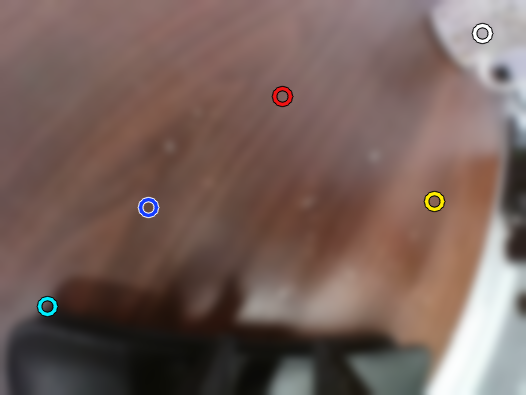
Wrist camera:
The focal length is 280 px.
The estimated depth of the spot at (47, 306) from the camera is 90 millimeters.
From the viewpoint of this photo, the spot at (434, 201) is 194 millimeters away.
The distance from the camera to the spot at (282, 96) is 146 millimeters.
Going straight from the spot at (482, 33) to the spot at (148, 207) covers 348 millimeters.
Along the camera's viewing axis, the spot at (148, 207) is 114 millimeters out.
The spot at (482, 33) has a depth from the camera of 197 millimeters.
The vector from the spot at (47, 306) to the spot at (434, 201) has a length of 257 millimeters.
